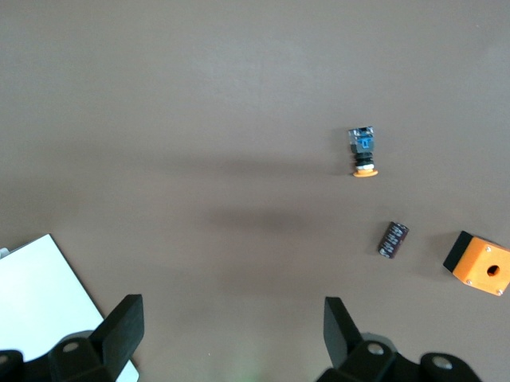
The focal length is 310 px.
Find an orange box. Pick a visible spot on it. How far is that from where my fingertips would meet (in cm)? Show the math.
Where the fingertips would meet: pixel (236, 304), depth ≈ 16.4 cm
Orange box: pixel (478, 265), depth ≈ 51.1 cm
Ahead = object depth - fingertip depth = 51.1 - 16.4 = 34.7 cm
Right of the fingertips ≈ 38.1 cm
Down from the fingertips ≈ 6.3 cm
Distance = √(ahead² + right² + down²) = √(34.7² + 38.1² + 6.3²) = 51.9 cm
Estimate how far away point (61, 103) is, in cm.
51.8
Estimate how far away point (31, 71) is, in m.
0.51
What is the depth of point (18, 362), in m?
0.11
